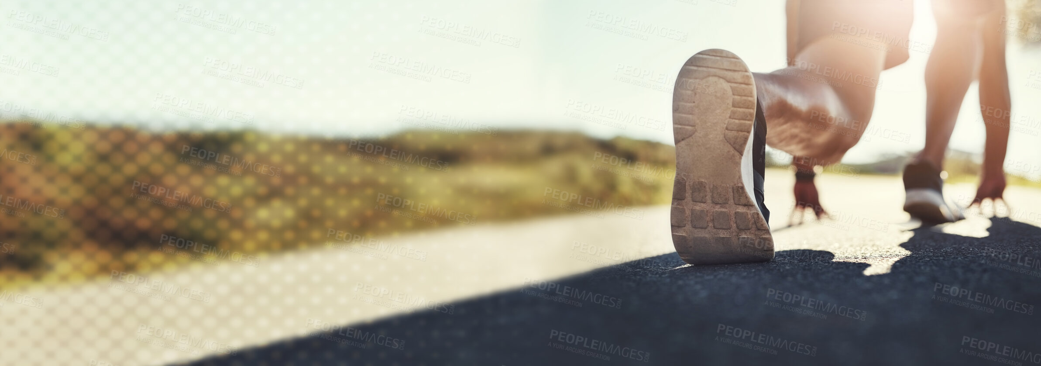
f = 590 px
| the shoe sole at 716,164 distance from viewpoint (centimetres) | 77 |
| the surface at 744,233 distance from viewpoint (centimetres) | 78 |
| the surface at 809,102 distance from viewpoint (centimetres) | 84 |
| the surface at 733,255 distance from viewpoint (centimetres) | 80 |
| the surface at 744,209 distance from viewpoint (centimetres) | 77 |
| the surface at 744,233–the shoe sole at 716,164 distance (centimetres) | 10 |
